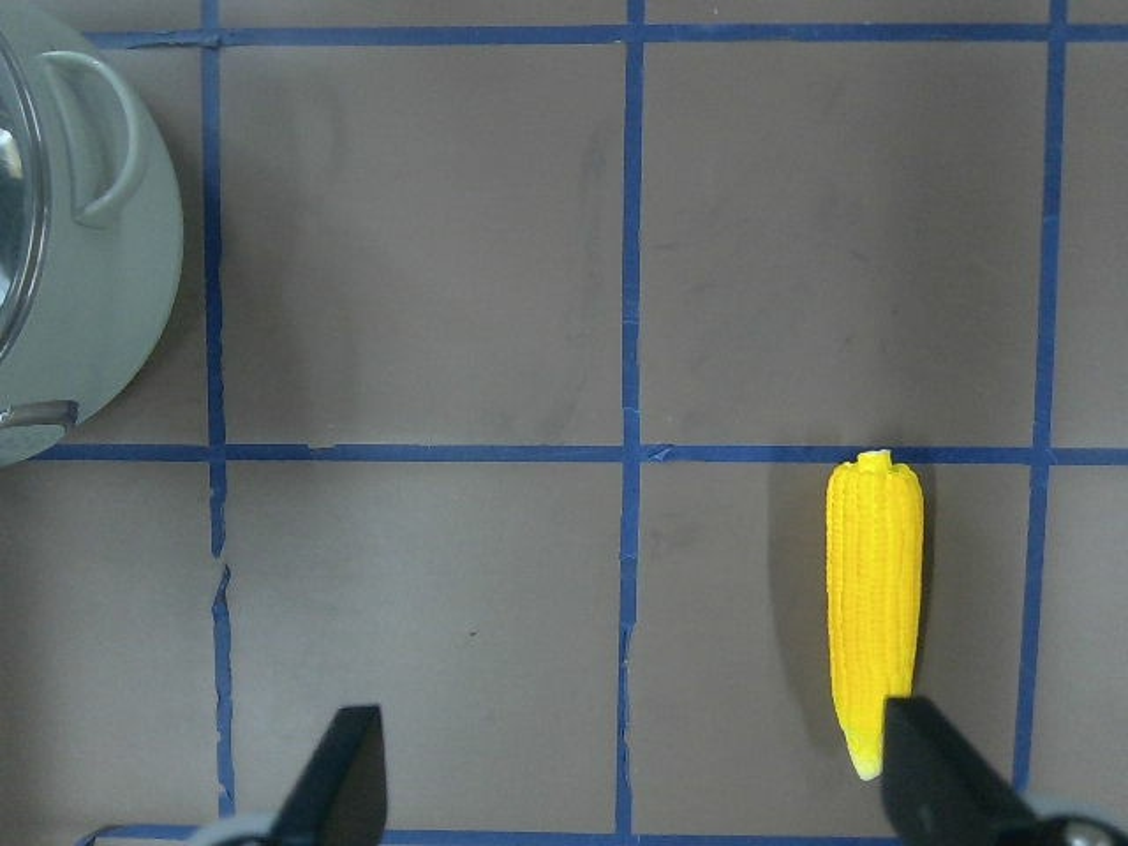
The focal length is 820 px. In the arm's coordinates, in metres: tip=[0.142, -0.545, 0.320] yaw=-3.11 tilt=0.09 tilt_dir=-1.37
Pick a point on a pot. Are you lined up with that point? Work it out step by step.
Pot: pixel (92, 224)
Going straight down, the gripper lands at: (602, 513)
Gap right in the image ~ -0.221 m
Gap up in the image ~ 0.148 m
Image right, in the arm's axes = (cos(yaw), sin(yaw)) = (cos(-3.11), sin(-3.11)) = (-1.000, -0.032)
Image up, in the arm's axes = (-sin(yaw), cos(yaw)) = (0.032, -1.000)
Move = gap right * image right + gap up * image up = -0.221 * (-1.000, -0.032) + 0.148 * (0.032, -1.000) = (0.226, -0.141) m
Target = tip + move = (0.142, -0.545) + (0.226, -0.141) = (0.368, -0.686) m
Distance to move = sqrt(0.226**2 + (-0.141)**2) = 0.266 m
Lined up (within 0.02 m)? 0.266 >= 0.02, so no
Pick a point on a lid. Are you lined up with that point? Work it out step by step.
Lid: pixel (22, 140)
Going straight down, the gripper lands at: (602, 513)
Gap right in the image ~ -0.239 m
Gap up in the image ~ 0.180 m
Image right, in the arm's axes = (cos(yaw), sin(yaw)) = (cos(-3.11), sin(-3.11)) = (-1.000, -0.032)
Image up, in the arm's axes = (-sin(yaw), cos(yaw)) = (0.032, -1.000)
Move = gap right * image right + gap up * image up = -0.239 * (-1.000, -0.032) + 0.180 * (0.032, -1.000) = (0.245, -0.172) m
Target = tip + move = (0.142, -0.545) + (0.245, -0.172) = (0.387, -0.717) m
Distance to move = sqrt(0.245**2 + (-0.172)**2) = 0.299 m
Lined up (within 0.02 m)? 0.299 >= 0.02, so no
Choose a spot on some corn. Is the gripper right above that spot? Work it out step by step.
Corn: pixel (875, 501)
Going straight down, the gripper lands at: (602, 513)
Gap right in the image ~ 0.143 m
Gap up in the image ~ 0.008 m
Image right, in the arm's axes = (cos(yaw), sin(yaw)) = (cos(-3.11), sin(-3.11)) = (-1.000, -0.032)
Image up, in the arm's axes = (-sin(yaw), cos(yaw)) = (0.032, -1.000)
Move = gap right * image right + gap up * image up = 0.143 * (-1.000, -0.032) + 0.008 * (0.032, -1.000) = (-0.143, -0.013) m
Target = tip + move = (0.142, -0.545) + (-0.143, -0.013) = (-0.001, -0.558) m
Distance to move = sqrt((-0.143)**2 + (-0.013)**2) = 0.144 m
Lined up (within 0.02 m)? 0.144 >= 0.02, so no
